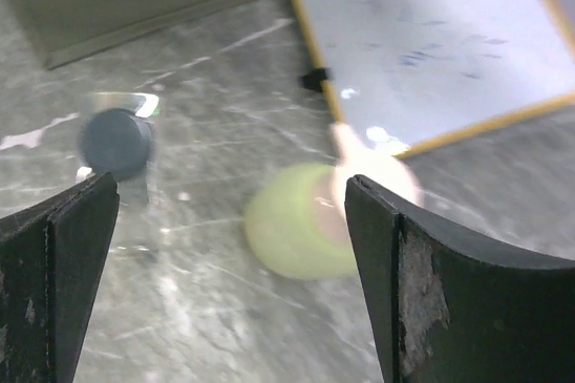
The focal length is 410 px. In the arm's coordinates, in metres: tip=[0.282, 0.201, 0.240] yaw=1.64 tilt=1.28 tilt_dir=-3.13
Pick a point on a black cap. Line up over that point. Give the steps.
Black cap: at (116, 140)
Going straight down, the gripper lands at: (190, 249)
Gap right in the image ~ -0.050 m
Gap up in the image ~ 0.030 m
Image right, in the arm's axes = (cos(yaw), sin(yaw)) = (cos(1.64), sin(1.64)) = (-0.069, 0.998)
Image up, in the arm's axes = (-sin(yaw), cos(yaw)) = (-0.998, -0.069)
Move = gap right * image right + gap up * image up = -0.050 * (-0.069, 0.998) + 0.030 * (-0.998, -0.069) = (-0.026, -0.052) m
New position = tip + move = (0.282, 0.201) + (-0.026, -0.052) = (0.256, 0.149) m
Distance to move = sqrt((-0.026)**2 + (-0.052)**2) = 0.058 m
Lined up before moving (within 0.02 m)? 0.058 >= 0.02, so no
